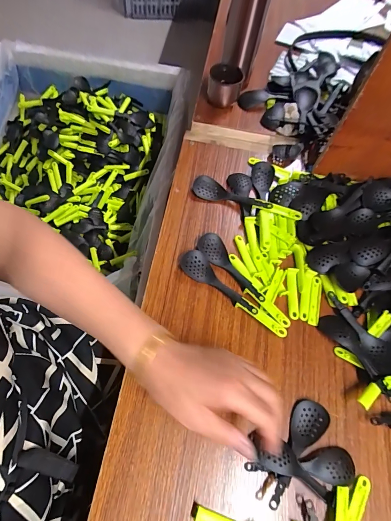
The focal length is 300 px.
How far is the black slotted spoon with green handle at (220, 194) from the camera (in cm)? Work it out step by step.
Endpoints: (193, 180), (297, 221)
Real span ~ 18.0 cm
Apparent span = sqrt((297 - 193)**2 + (221 - 180)**2) = 112 px
Distance from the camera = focal length * real span / apparent span = 300 * 18.0 / 112 = 48.2 cm
